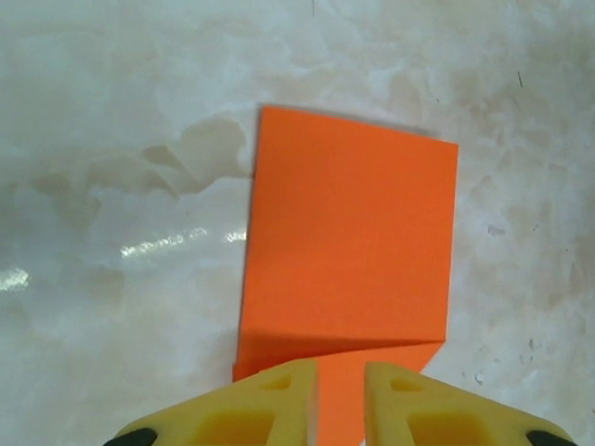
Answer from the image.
* **the orange paper near (350, 234) distance from viewpoint:** 20.9 centimetres.
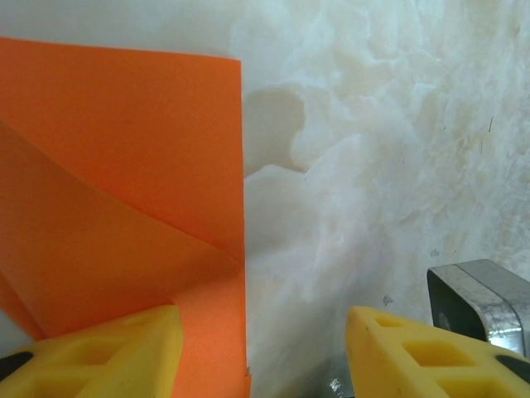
* **the orange paper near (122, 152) distance from viewpoint:** 7.3 centimetres.
